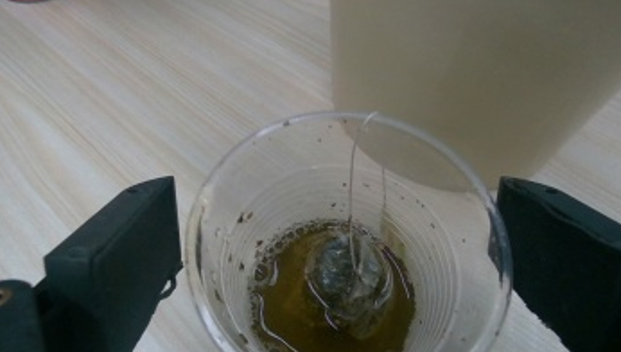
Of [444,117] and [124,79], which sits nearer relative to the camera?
[444,117]

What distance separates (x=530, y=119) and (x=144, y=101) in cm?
20.2

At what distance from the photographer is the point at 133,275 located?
0.241 feet

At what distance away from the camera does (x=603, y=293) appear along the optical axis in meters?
0.068

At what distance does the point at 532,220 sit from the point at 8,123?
26.3 centimetres

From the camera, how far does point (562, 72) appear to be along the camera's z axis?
0.129m

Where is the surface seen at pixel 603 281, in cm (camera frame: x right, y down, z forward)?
(5.0, 1.8, 6.8)

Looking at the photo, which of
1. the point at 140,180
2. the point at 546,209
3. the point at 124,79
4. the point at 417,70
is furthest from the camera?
the point at 124,79

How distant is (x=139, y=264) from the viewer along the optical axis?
0.248ft

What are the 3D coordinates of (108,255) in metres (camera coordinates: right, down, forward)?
(-0.034, 0.013, 0.064)

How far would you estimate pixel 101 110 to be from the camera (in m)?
0.226

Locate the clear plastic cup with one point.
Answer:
(349, 250)

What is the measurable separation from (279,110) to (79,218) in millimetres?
119

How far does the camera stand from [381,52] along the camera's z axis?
157 millimetres

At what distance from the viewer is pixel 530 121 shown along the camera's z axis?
0.499 feet

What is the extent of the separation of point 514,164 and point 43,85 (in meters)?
0.270

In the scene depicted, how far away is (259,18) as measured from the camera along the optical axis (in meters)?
0.274

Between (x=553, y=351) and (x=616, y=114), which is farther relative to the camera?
(x=616, y=114)
